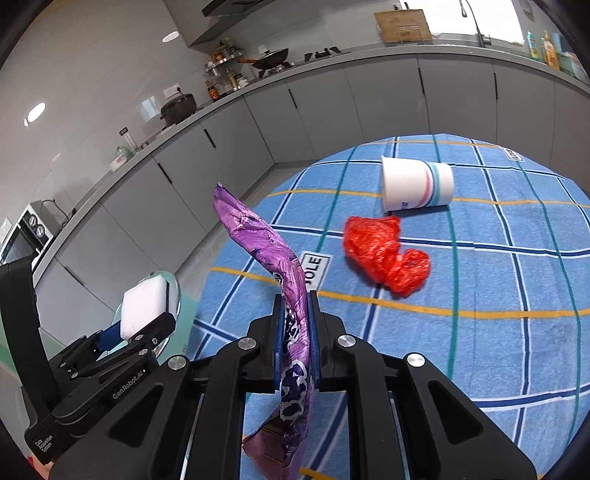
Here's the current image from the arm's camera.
Point to the white paper cup.

(417, 184)

Where in the image can you see the purple snack wrapper?

(266, 244)

